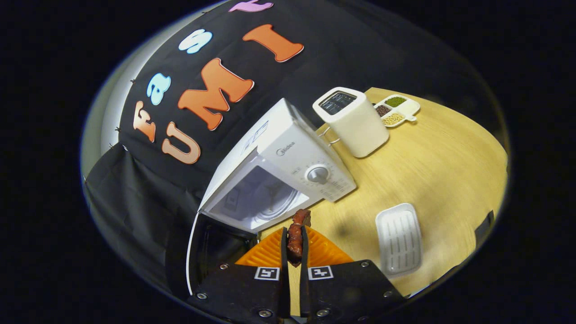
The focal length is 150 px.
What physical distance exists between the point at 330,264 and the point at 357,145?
1.054 ft

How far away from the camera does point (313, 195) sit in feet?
1.173

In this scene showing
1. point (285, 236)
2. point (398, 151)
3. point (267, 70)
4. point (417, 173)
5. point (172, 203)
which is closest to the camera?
point (285, 236)

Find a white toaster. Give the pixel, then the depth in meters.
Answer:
(353,121), 0.285 meters

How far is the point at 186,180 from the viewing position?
911 millimetres

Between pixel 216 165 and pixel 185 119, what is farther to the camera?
pixel 216 165

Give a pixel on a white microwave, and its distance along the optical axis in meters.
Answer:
(288,157), 0.235 meters

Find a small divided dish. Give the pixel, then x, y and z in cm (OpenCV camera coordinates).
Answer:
(396, 109), at (32.7, -21.1, 34.5)

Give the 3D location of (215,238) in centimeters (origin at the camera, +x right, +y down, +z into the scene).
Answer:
(-23.0, 24.2, 34.8)

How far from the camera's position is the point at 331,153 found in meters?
0.293

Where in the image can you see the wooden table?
(432, 162)

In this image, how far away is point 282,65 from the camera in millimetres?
488

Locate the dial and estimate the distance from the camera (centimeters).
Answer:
(317, 174), 25.6 centimeters

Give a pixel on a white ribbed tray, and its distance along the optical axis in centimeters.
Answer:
[399,237], 19.5 centimeters

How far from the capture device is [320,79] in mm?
541

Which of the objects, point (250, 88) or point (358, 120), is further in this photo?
point (250, 88)

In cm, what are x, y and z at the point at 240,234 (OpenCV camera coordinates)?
(-17.6, 25.8, 43.1)

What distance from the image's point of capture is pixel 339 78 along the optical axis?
21.07 inches

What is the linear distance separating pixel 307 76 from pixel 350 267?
70.7 centimetres

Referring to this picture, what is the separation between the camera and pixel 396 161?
0.959 ft

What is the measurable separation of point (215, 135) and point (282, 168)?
25.06 inches

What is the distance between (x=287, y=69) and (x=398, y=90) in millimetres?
613

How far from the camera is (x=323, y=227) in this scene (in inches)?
13.21
